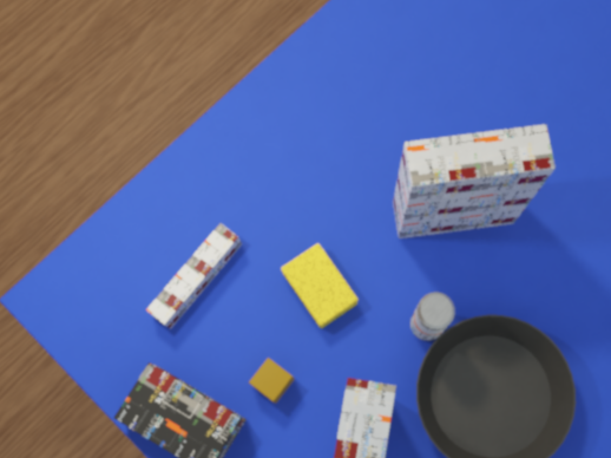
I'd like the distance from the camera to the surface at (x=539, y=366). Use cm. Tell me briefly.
From where the picture was taken, the surface at (x=539, y=366) is about 118.8 cm away.
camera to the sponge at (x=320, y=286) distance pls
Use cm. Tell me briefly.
From the lens, the sponge at (x=320, y=286) is about 120.4 cm away.
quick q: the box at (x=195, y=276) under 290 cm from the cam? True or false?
True.
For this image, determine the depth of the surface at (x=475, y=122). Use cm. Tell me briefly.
Measured from the camera, the surface at (x=475, y=122) is 130.7 cm away.
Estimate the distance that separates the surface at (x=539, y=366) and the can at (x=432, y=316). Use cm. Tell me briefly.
distance from the surface at (x=539, y=366) to the can at (x=432, y=316) is roughly 23.0 cm
